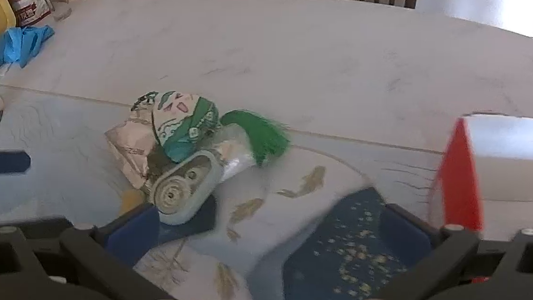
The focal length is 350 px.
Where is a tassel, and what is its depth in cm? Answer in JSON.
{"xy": [267, 136], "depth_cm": 34.3}
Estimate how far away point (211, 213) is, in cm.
32.2
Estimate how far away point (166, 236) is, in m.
0.31
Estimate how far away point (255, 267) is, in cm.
28.2
